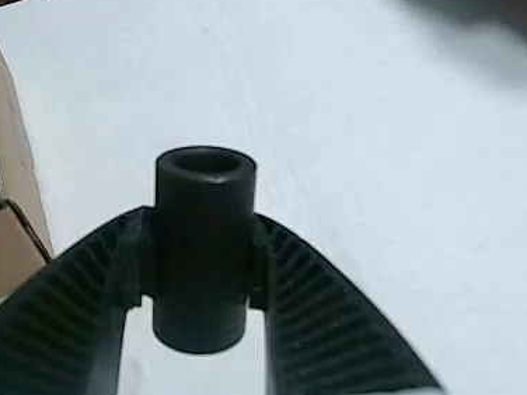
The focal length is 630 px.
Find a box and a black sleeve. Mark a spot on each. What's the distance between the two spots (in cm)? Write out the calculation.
Box: pixel (0, 87), depth ≈ 29.8 cm
Black sleeve: pixel (205, 245), depth ≈ 12.9 cm
Difference in the image plane ≈ 10.5 cm
Depth difference = 29.8 - 12.9 = 16.9 cm
Straight-line distance = sqrt(difference in the image plane^2 + depth difference^2) = sqrt(10.5^2 + 16.9^2) = 19.9 cm
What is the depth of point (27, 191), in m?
0.269
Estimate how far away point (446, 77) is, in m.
0.310
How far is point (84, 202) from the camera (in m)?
0.298
